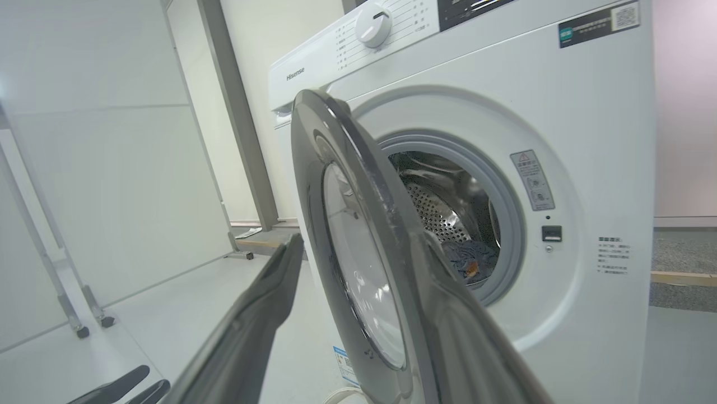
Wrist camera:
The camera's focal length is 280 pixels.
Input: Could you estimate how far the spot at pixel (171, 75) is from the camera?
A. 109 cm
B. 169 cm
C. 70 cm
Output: B. 169 cm
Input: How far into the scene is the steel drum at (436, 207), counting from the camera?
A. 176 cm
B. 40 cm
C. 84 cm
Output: C. 84 cm
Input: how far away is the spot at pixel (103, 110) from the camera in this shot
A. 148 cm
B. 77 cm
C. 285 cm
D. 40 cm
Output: A. 148 cm
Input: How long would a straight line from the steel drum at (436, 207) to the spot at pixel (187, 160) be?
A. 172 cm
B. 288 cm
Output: A. 172 cm
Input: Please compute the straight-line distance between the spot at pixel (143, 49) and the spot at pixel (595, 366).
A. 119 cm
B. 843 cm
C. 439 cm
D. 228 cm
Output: D. 228 cm
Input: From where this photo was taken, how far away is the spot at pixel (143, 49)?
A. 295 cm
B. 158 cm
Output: B. 158 cm
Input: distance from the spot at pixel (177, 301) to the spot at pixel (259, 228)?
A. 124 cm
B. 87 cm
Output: B. 87 cm
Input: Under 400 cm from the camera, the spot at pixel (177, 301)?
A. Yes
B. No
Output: A. Yes
